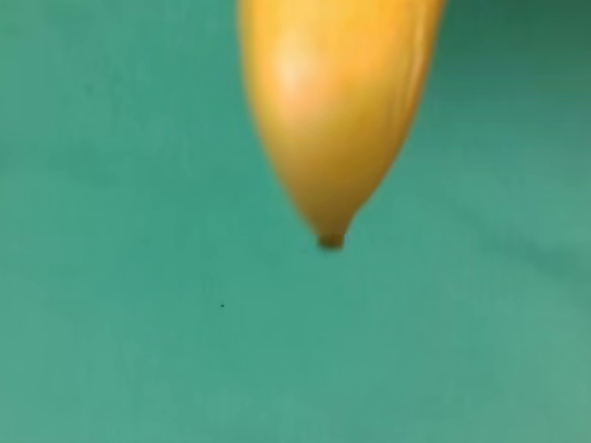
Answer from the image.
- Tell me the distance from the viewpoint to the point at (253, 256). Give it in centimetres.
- about 34.0 cm
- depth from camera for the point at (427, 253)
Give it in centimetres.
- about 34.2 cm
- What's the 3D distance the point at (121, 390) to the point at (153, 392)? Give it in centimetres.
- about 1.2 cm
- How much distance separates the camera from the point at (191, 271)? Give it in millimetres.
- about 339 mm
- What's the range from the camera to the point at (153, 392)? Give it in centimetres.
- about 34.3 cm
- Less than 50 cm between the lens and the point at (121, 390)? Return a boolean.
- true
